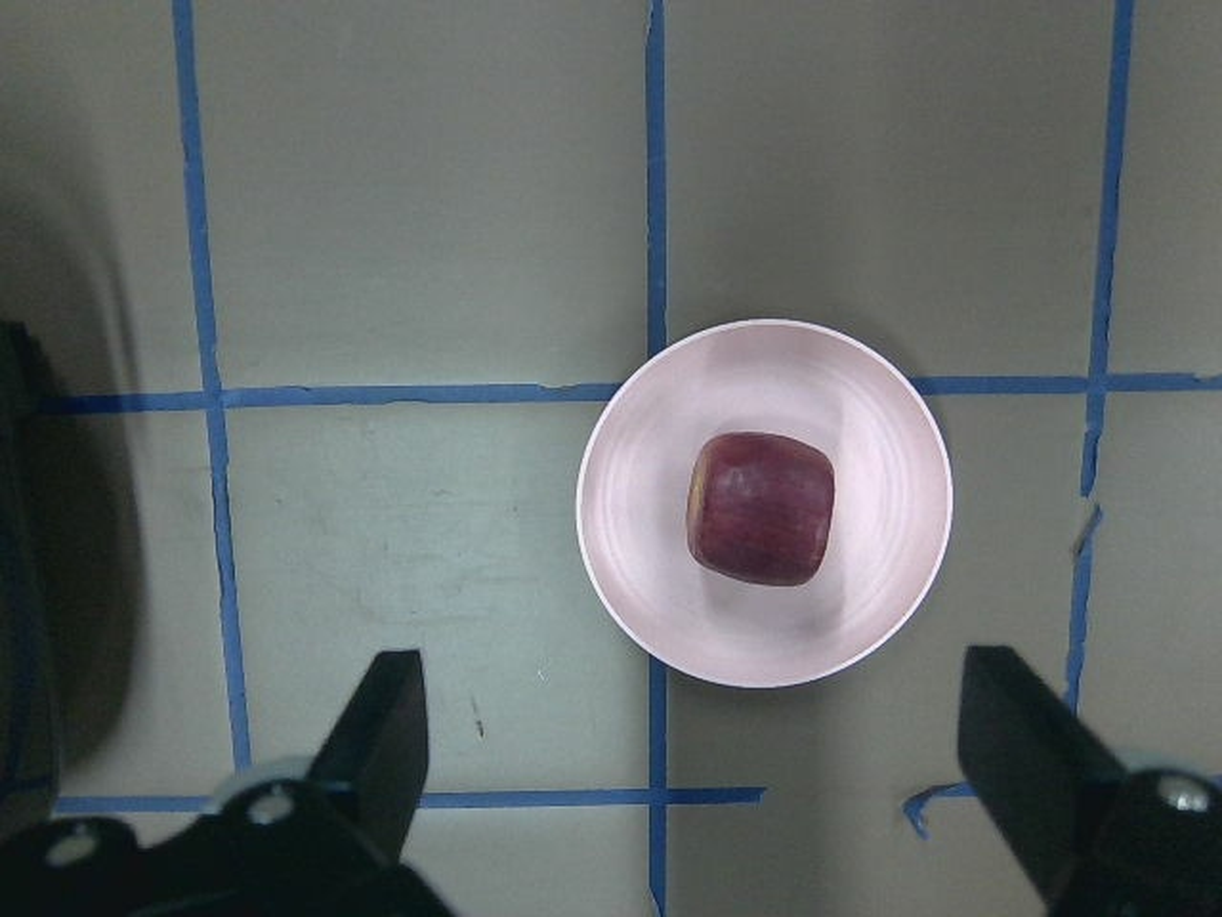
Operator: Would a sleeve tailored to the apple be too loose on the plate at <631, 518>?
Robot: No.
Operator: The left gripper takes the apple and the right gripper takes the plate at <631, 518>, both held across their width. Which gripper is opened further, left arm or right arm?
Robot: Right arm.
